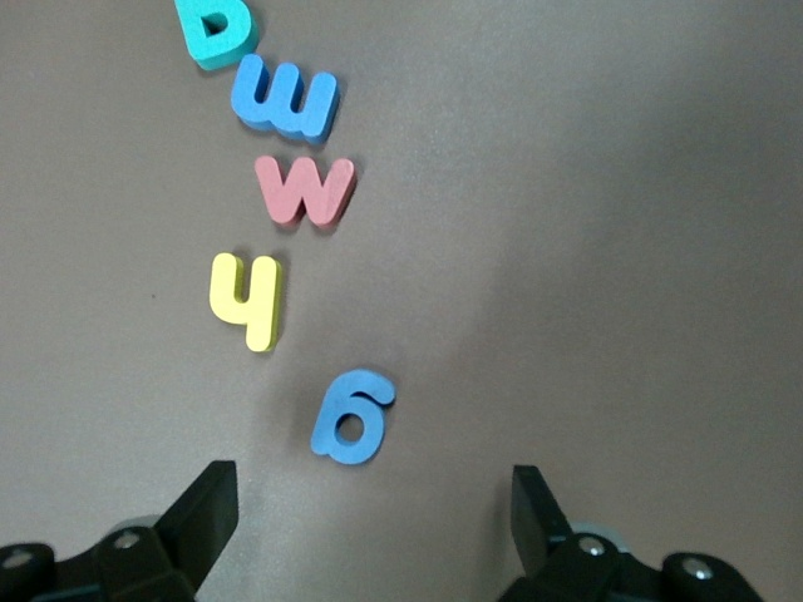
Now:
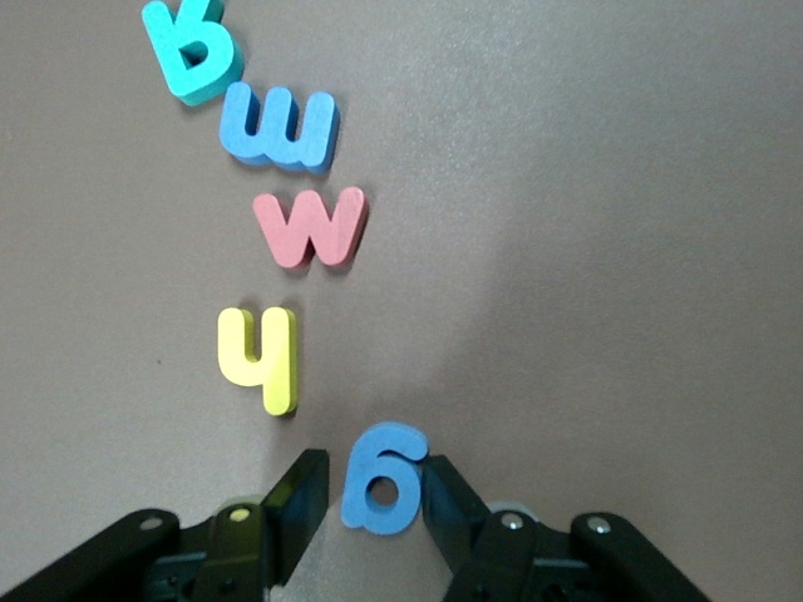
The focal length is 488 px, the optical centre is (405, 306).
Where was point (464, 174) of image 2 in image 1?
[443, 160]
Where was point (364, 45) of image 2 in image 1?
[367, 36]
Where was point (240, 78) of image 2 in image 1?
[254, 51]
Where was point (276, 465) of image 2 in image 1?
[251, 397]
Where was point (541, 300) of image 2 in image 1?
[497, 274]
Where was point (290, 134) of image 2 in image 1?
[294, 106]
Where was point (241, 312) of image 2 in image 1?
[234, 258]
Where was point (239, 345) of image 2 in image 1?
[229, 287]
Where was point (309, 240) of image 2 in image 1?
[301, 200]
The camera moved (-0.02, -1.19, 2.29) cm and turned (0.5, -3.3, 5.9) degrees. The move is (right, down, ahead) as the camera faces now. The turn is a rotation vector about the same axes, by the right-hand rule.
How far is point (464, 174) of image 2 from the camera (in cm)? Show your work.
Match in image 1: (443, 160)
Lens distortion: small
Corrected for the turn = (443, 160) rotated by (-0.5, 3.3, -5.9) degrees = (456, 159)
Shift in y = 159 - 174 = -15 px
Pixels from centre = 159 - 306 = -147 px
Depth = (focal length * move down - pixels from centre * move ahead) / shift = (488 * (-1.19) - (-147) * 2.29) / (-15) = (-580.72 - (-336.63)) / (-15) = -244.09 / (-15) = 16.3 cm
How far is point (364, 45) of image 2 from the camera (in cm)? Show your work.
Match in image 1: (367, 36)
Lens distortion: small
Corrected for the turn = (367, 36) rotated by (-0.5, 3.3, -5.9) degrees = (368, 47)
Shift in x = 368 - 364 = 4 px, too small to triangulate
Depth by eye: about 15.9 cm
